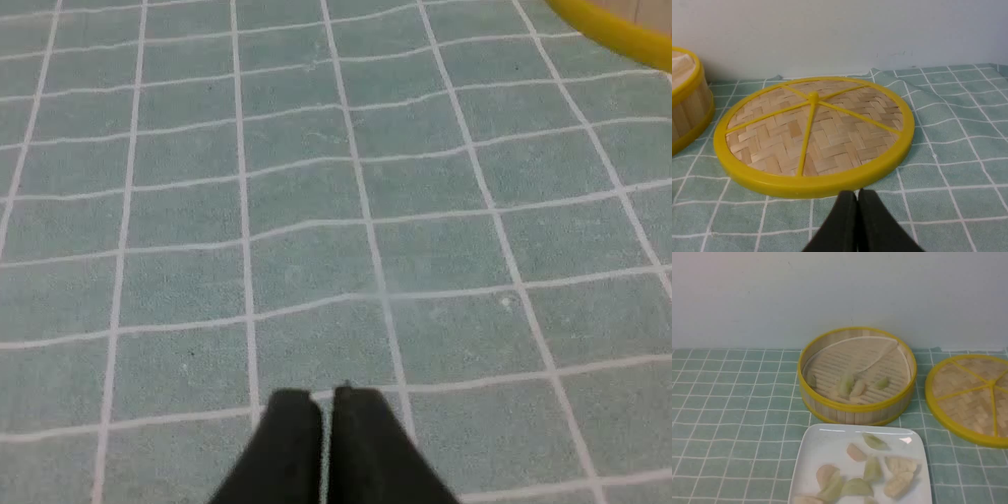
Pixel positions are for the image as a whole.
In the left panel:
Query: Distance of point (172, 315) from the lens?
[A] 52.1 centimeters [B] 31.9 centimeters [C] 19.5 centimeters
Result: B
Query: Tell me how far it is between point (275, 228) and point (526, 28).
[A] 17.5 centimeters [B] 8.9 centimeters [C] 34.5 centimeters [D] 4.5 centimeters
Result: A
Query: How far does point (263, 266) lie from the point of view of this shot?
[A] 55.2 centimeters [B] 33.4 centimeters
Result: B
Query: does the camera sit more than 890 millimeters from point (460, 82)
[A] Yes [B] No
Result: B
